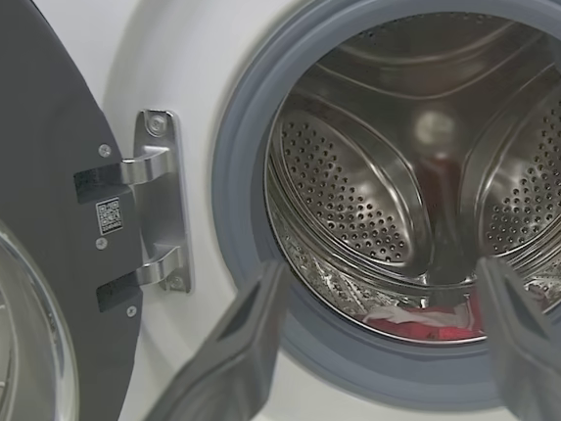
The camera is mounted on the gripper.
More than 29 cm between the camera and pixel (346, 348)? Reply YES or NO.
YES
depth from camera for pixel (398, 169)
Give it in centimeters. Digits only.
71.5
How far is pixel (346, 123) away from pixel (200, 54)? Give it in centimeters. Digits only.
40.1
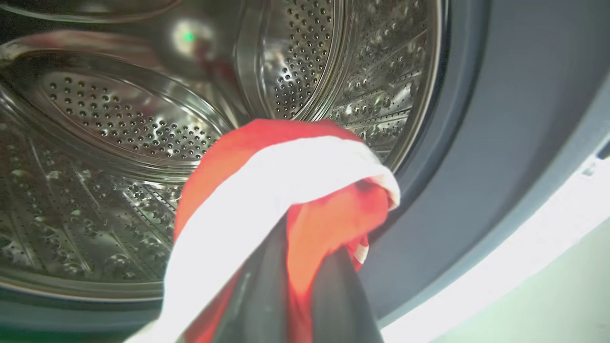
More than 40 cm between the camera and pixel (399, 302)? Reply YES or NO.
NO
depth from camera for pixel (472, 216)
Give it in centimeters. Digits only.
15.5
How far is pixel (419, 209) away from pixel (399, 302)? Give it in centimeters. Digits only.
7.4
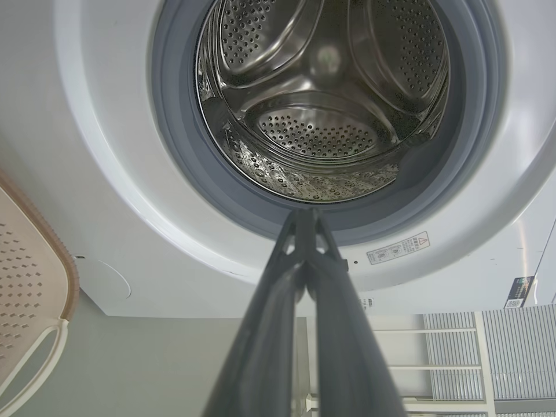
More than 20 cm between the camera and pixel (409, 197)? Reply YES or NO.
YES
depth from camera for pixel (185, 351)
Give it in centimeters. Digits only.
81.9
How far is pixel (122, 287) away from pixel (485, 289)? Give it in centimeters. Digits only.
54.4
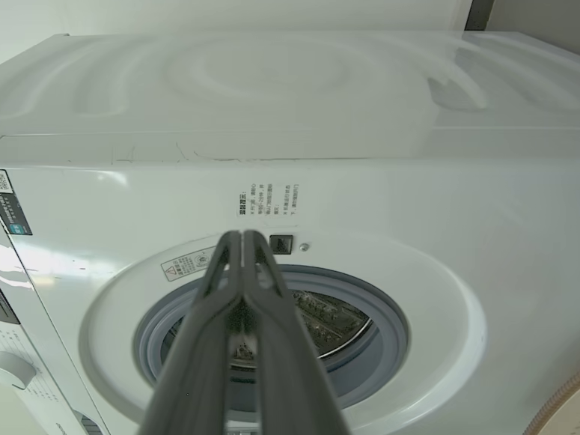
More than 30 cm between the camera and pixel (567, 123)? Reply YES or NO.
YES
depth from camera for pixel (418, 165)
Give it in centimeters. Digits only.
30.2
How far is pixel (567, 123) away from pixel (353, 90)? Give it in centimeters. Digits only.
20.7
